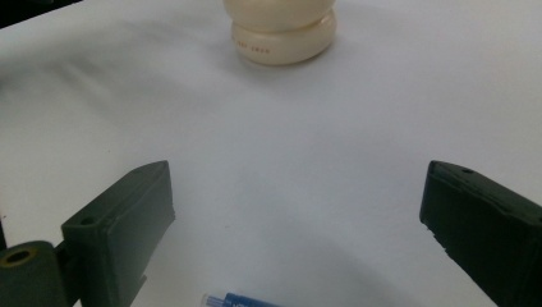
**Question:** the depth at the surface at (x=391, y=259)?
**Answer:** 0.14 m

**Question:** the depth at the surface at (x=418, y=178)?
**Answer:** 0.16 m

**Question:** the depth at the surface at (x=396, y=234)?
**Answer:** 0.14 m

